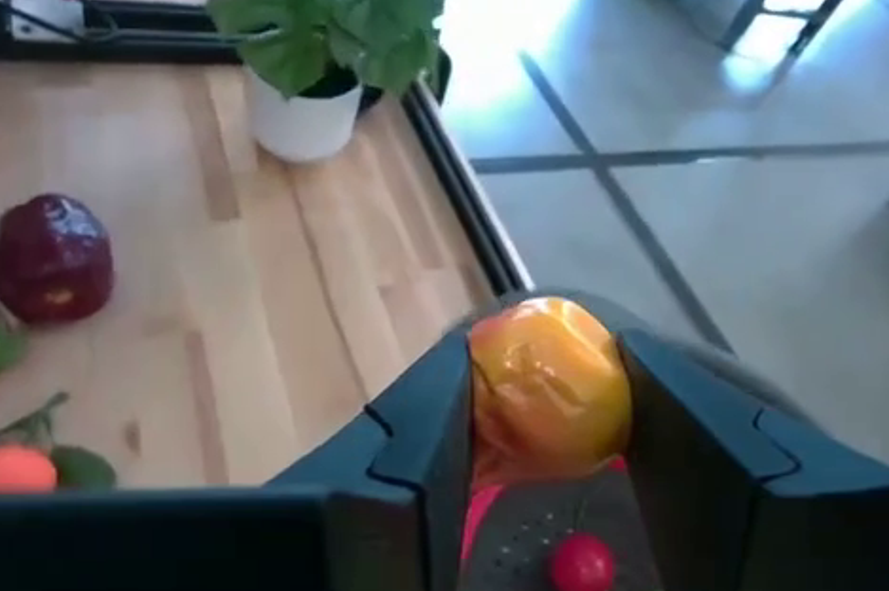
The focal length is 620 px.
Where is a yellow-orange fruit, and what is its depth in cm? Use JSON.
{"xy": [544, 383], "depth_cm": 9.1}
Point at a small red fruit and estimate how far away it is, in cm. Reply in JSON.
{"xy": [579, 569], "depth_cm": 24.4}
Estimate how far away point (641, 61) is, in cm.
271.9
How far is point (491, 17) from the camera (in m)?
2.558
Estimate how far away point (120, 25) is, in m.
0.570
